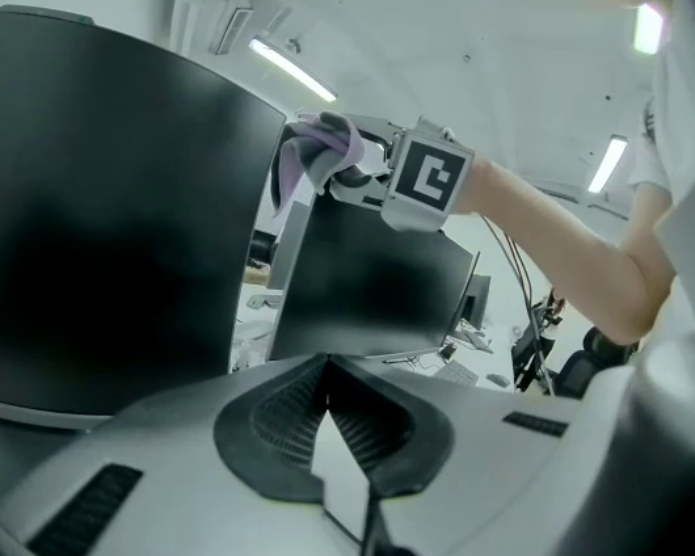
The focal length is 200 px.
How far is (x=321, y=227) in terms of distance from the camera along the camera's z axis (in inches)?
10.58

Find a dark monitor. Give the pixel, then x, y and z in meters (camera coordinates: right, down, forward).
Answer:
(380,278), at (0.061, 0.001, 0.363)

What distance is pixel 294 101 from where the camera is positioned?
2209mm

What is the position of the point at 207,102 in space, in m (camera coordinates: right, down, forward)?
(-0.108, -0.138, 0.098)

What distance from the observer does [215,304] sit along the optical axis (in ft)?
0.492

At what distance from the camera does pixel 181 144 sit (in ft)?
0.320

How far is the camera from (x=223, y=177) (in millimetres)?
131

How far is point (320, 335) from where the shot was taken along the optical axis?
32.5cm

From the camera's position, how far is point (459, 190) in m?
0.131

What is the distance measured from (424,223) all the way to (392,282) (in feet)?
0.760

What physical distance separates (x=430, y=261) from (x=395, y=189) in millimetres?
324

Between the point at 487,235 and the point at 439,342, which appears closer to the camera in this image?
the point at 439,342

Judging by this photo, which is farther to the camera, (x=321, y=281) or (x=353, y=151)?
(x=321, y=281)

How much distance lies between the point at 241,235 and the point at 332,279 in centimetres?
16.8

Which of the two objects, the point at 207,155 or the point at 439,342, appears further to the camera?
the point at 439,342

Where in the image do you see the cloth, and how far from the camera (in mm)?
(319, 150), 197 mm

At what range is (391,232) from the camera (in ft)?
1.128

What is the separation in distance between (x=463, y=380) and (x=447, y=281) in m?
0.420

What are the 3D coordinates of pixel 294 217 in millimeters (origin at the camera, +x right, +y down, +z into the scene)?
(-180, -209, 638)
